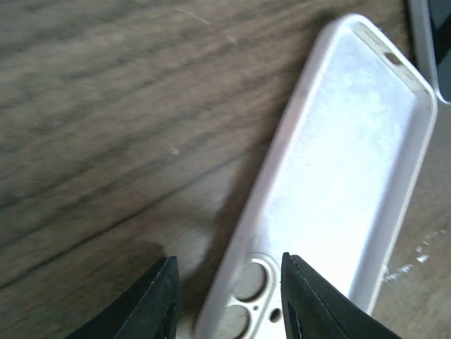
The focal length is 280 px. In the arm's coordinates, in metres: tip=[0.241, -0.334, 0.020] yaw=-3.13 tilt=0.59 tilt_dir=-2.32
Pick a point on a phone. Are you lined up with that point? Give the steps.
Phone: at (430, 14)
Spot straight below the gripper: (217, 262)
Offset right in the picture ≈ 0.112 m
Offset up in the picture ≈ 0.112 m
Picture right, in the arm's axes = (cos(yaw), sin(yaw)) = (cos(-3.13), sin(-3.13)) = (-1.000, -0.012)
Picture up, in the arm's axes = (-sin(yaw), cos(yaw)) = (0.012, -1.000)
Move = offset right × picture right + offset up × picture up = 0.112 × (-1.000, -0.012) + 0.112 × (0.012, -1.000) = (-0.111, -0.113) m
New position = tip + move = (0.241, -0.334) + (-0.111, -0.113) = (0.130, -0.447) m
Length of the move = √((-0.111)² + (-0.113)²) = 0.158 m
Lined up (within 0.02 m)? 0.158 ≥ 0.02, so no
